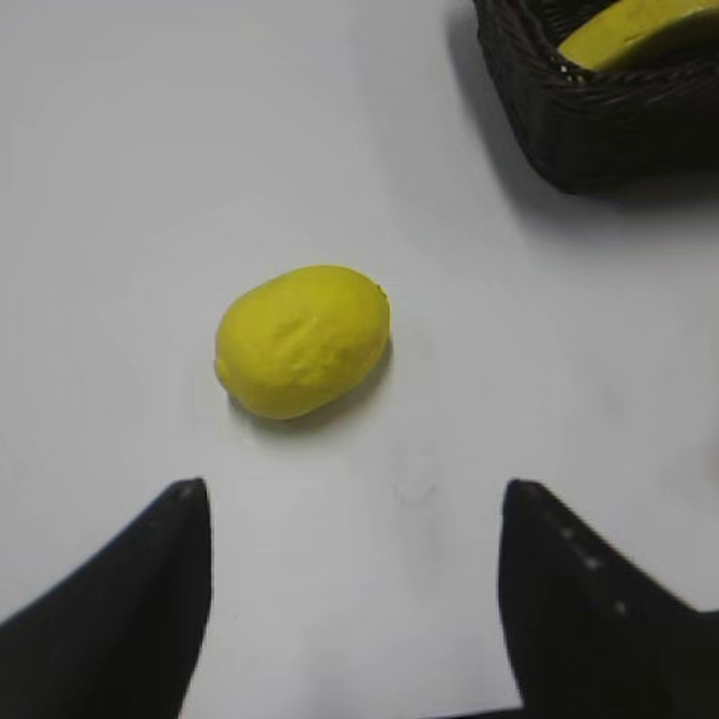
* **end effector lateral offset to the basket @ (637,122):** right by 5.3 inches
* **end effector lateral offset to the pale yellow-green rounded fruit @ (303,339):** left by 0.8 inches
* **approach-axis distance from the gripper tips to the basket @ (637,122):** 10.2 inches
